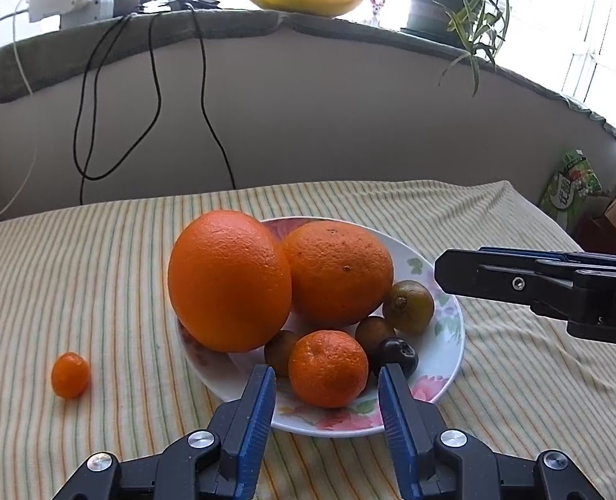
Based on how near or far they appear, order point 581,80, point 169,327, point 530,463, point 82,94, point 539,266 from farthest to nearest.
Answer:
1. point 581,80
2. point 82,94
3. point 169,327
4. point 539,266
5. point 530,463

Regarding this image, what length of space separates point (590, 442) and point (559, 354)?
0.082 meters

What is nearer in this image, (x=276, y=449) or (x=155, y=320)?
(x=276, y=449)

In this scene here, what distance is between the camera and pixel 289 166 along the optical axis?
528 mm

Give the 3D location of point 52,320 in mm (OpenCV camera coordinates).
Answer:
(-189, 46, 201)

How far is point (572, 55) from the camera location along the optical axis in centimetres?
131.7

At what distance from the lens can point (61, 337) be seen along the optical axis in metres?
0.192

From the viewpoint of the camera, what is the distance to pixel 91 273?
24.2cm

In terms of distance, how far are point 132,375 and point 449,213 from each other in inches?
14.04

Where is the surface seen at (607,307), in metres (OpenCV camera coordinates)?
(0.086, 0.014, 0.071)

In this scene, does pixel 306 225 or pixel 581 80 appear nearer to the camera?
pixel 306 225

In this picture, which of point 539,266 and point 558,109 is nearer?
point 539,266

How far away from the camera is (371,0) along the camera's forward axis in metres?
0.960

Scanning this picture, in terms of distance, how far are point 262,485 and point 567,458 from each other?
0.136 m

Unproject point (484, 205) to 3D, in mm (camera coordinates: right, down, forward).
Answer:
(227, -63, 407)

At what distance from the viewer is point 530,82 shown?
0.540 metres

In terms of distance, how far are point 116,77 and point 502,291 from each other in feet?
1.518

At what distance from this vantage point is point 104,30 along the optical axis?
321 millimetres

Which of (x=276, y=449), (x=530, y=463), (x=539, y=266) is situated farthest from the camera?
(x=276, y=449)

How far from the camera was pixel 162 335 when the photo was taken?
20.9 centimetres

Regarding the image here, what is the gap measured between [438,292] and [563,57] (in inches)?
81.07

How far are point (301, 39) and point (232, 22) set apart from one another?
95 mm

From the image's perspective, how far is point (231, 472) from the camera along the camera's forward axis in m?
0.067
